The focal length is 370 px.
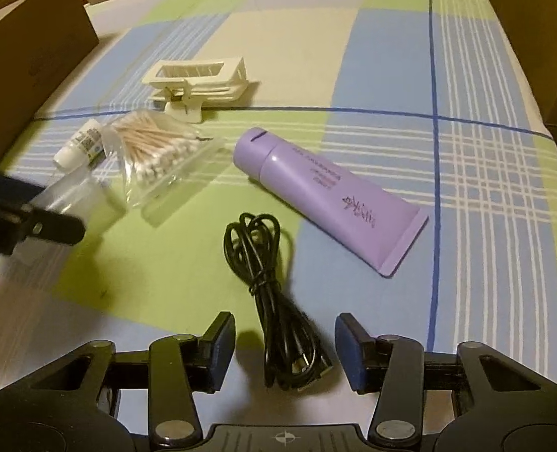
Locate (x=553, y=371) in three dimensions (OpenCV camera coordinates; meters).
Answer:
(0.132, 0.069, 0.135)

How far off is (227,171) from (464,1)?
0.34m

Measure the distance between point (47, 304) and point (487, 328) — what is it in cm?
25.5

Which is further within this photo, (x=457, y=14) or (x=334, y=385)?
(x=457, y=14)

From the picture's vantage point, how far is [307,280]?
0.19 metres

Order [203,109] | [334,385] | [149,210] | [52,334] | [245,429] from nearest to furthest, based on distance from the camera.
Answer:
[245,429], [334,385], [52,334], [149,210], [203,109]

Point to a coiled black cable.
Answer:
[271, 281]

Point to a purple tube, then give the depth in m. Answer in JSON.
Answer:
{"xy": [326, 195], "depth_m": 0.193}

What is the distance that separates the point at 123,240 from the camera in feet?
0.74

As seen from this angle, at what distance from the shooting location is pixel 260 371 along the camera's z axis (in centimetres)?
16.6

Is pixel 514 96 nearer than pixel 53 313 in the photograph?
No

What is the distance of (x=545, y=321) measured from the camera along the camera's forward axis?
0.15m

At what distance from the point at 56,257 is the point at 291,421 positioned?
0.19m

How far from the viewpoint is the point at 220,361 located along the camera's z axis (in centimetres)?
10.5

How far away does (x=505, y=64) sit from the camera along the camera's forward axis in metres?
0.26

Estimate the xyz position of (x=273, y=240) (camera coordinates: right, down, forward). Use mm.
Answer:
(-2, 8, 197)

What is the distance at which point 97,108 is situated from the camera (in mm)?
325

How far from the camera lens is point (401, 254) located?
7.32 inches

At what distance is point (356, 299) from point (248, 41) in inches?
10.91
